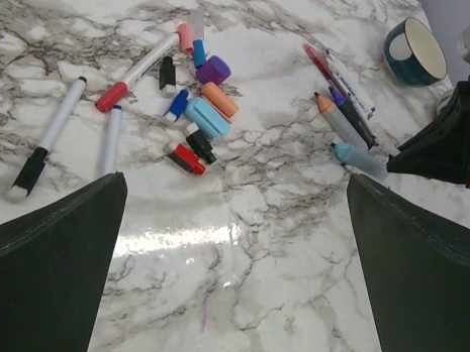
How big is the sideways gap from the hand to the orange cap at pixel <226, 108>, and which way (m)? 0.019 meters to the left.
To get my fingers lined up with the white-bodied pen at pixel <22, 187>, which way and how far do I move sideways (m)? 0.147 meters to the left.
